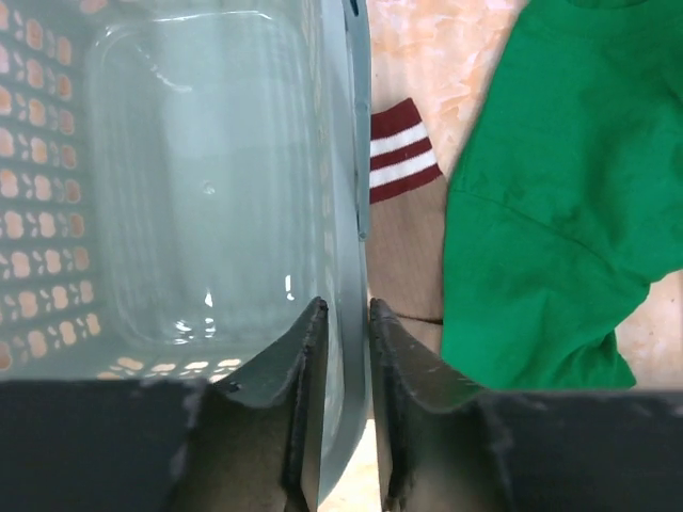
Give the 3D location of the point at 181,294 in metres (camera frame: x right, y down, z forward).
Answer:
(-0.116, 0.027, 0.291)

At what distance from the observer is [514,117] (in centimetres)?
28.6

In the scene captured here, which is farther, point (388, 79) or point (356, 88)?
point (388, 79)

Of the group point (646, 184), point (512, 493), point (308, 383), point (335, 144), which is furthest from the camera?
point (646, 184)

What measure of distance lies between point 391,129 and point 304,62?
0.07 metres

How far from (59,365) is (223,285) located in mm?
105

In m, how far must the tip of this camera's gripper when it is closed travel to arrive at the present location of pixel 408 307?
0.16

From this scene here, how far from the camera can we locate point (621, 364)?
29.4cm

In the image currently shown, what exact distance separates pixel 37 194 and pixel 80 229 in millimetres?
34

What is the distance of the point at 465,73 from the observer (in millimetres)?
292

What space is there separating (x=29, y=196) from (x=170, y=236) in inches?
3.24

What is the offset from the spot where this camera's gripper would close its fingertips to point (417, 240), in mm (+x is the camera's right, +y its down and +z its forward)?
(49, -31, 146)

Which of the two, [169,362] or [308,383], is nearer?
[308,383]

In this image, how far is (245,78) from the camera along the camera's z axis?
0.923 ft

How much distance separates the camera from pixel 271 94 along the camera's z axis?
281 millimetres

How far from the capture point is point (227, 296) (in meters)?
0.29

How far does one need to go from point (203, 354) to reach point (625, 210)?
29.9 centimetres

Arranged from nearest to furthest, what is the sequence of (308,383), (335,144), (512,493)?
(512,493) < (308,383) < (335,144)

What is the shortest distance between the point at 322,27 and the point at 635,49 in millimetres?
251

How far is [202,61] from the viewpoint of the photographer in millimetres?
281

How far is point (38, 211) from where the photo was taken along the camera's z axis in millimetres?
237

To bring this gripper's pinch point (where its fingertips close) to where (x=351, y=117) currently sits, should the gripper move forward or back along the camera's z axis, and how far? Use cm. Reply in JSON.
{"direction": "back", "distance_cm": 2.7}

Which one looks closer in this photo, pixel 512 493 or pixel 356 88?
pixel 512 493

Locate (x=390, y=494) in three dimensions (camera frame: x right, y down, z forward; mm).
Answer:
(8, 43, 74)

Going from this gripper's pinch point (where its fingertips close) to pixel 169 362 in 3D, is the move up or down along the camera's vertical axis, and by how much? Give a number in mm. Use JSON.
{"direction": "down", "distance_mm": 54}

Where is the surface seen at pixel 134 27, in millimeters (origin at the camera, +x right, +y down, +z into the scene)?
(-143, -155, 278)

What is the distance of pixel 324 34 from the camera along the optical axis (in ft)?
0.39
